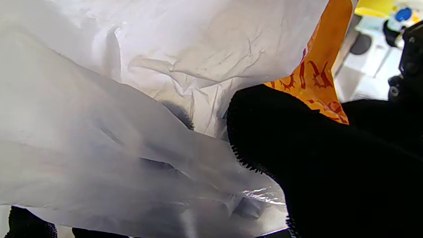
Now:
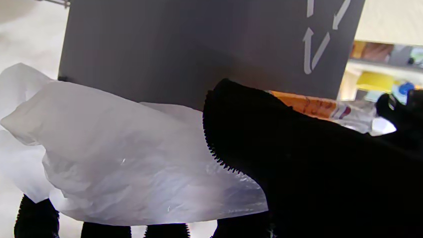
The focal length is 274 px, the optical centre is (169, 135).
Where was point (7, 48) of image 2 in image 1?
out of view
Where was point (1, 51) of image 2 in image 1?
out of view
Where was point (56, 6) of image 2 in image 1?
out of view
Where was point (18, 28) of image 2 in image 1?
out of view
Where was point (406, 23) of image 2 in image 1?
out of view
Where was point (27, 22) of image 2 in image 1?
out of view
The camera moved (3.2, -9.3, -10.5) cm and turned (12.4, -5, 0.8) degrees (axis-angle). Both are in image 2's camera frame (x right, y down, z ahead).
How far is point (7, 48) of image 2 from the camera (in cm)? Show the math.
Same point in image 1: out of view, so can't triangulate
Depth ≈ 48.0 cm
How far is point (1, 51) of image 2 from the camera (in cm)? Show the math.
Same point in image 1: out of view, so can't triangulate
Depth ≈ 47.4 cm
